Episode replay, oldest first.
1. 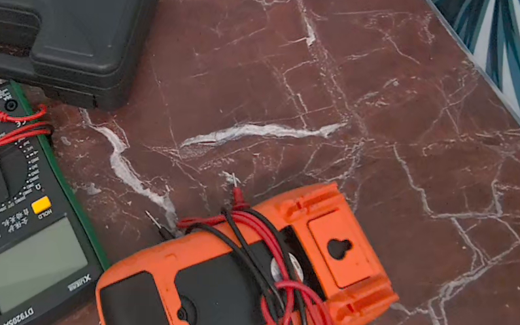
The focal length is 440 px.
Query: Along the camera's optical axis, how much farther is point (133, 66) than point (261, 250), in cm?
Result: Point (133, 66) is farther by 5.4 cm.
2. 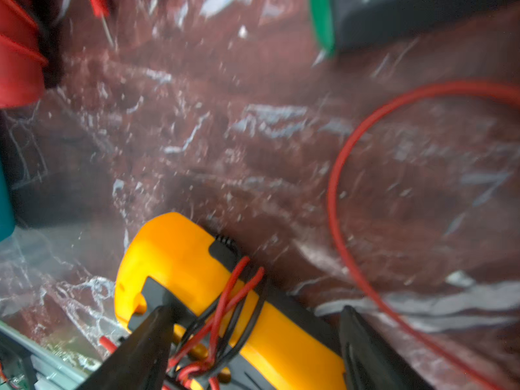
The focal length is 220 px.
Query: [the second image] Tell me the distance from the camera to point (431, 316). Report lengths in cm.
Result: Approximately 9.9 cm.
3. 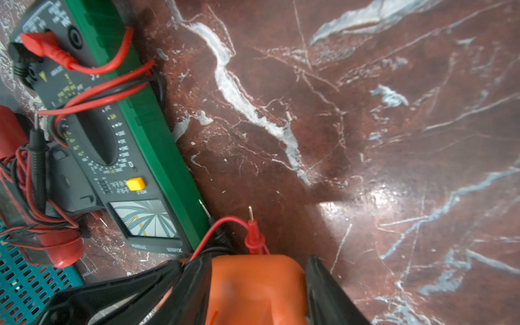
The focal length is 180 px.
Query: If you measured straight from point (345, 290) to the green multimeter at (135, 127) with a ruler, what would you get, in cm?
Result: approx 17.6 cm
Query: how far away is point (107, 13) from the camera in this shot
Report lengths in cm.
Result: Depth: 10.4 cm.
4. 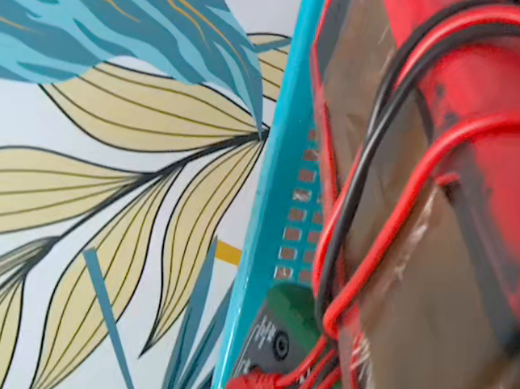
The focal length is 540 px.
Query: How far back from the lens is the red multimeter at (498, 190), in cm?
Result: I'd estimate 8.0 cm.
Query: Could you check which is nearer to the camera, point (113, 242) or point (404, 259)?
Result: Point (404, 259) is the nearer one.
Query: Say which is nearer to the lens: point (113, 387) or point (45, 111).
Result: The closer one is point (45, 111).
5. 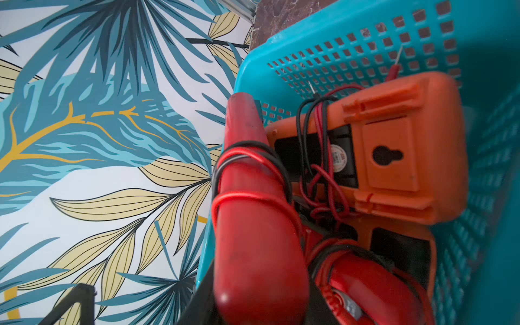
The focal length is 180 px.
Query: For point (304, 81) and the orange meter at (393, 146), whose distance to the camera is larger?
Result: Point (304, 81), it's more distant.
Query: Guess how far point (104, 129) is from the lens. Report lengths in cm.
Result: I'd estimate 39.4 cm.
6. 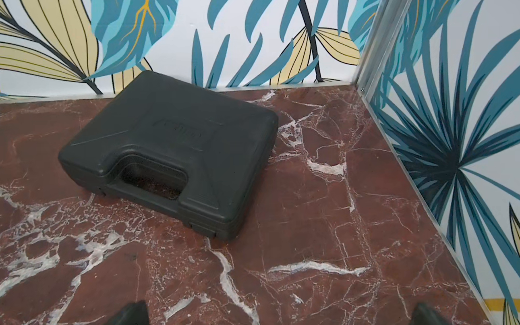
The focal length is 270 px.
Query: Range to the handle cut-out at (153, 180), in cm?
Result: Estimated at 36.2 cm.
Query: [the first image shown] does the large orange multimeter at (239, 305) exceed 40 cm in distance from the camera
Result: no
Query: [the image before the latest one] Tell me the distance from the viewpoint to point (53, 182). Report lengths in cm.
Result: 36.1 cm, roughly.
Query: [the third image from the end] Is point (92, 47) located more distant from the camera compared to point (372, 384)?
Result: yes
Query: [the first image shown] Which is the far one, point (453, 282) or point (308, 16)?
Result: Looks like point (308, 16).
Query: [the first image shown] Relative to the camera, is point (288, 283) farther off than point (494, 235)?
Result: no
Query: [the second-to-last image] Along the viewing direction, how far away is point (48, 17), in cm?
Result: The camera is 32.9 cm from point (48, 17).
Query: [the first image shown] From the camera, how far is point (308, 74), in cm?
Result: The camera is 40.1 cm from point (308, 74).
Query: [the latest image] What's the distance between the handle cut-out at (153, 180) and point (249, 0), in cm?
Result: ~31.0 cm
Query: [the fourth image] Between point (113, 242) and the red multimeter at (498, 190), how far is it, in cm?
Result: Around 50.7 cm.
